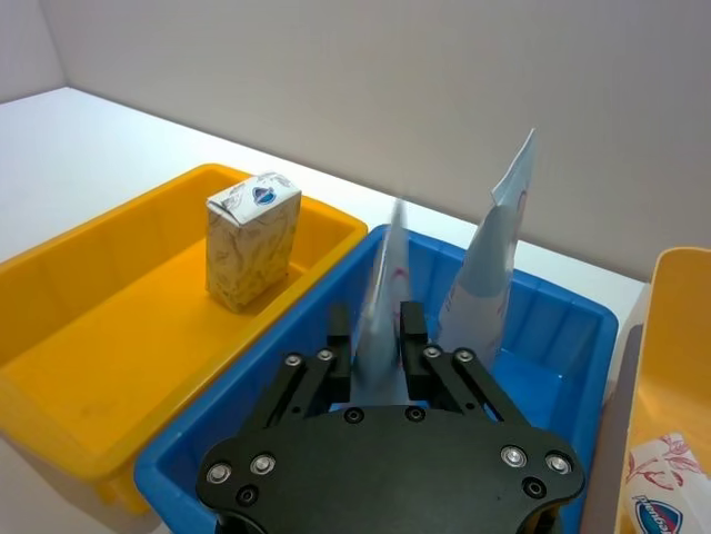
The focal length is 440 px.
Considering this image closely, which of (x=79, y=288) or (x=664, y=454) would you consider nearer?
(x=664, y=454)

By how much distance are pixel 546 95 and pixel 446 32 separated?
9.7cm

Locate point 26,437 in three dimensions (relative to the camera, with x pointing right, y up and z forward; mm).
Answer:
(-143, -75, 187)

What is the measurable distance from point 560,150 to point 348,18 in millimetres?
223

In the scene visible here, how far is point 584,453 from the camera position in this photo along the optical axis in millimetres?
202

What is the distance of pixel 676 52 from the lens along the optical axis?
292mm

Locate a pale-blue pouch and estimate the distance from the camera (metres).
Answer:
[380,306], 0.165 metres

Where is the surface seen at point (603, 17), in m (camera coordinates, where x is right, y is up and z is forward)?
(0.172, 0.173, 0.302)

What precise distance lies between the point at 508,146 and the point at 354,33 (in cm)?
17.5

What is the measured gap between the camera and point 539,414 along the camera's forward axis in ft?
0.920

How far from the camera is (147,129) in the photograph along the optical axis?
0.566 metres

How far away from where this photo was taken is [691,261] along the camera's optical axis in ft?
0.822

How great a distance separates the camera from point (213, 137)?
1.849ft

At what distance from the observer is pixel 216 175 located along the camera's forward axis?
0.356 metres

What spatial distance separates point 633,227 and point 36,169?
0.607 metres

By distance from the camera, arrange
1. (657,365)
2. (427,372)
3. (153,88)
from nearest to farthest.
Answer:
(427,372)
(657,365)
(153,88)

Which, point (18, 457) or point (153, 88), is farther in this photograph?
point (153, 88)

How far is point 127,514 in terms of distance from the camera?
0.225m
